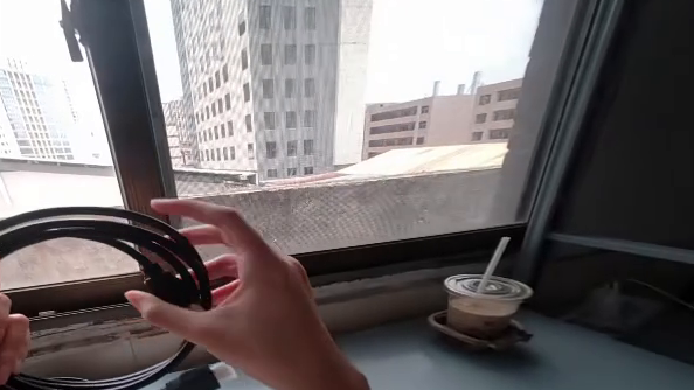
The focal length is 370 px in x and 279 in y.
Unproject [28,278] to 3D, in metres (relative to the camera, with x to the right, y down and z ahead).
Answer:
(-1.627, 0.509, 1.486)

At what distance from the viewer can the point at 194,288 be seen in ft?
0.593

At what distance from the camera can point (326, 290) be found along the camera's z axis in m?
0.580

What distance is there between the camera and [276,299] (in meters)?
0.155

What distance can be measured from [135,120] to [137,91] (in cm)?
3.8

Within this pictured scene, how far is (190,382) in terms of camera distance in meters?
0.163

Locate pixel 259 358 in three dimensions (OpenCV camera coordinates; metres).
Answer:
(-0.034, 0.092, 0.142)

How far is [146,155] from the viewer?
0.424m

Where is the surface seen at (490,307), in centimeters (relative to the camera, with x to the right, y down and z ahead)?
(18.9, 20.2, 54.4)

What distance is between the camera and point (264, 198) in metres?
2.279

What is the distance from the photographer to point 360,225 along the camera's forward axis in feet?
7.983

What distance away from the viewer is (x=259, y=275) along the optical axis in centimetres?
15.8

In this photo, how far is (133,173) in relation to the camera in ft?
1.364

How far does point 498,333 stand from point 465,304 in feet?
0.209
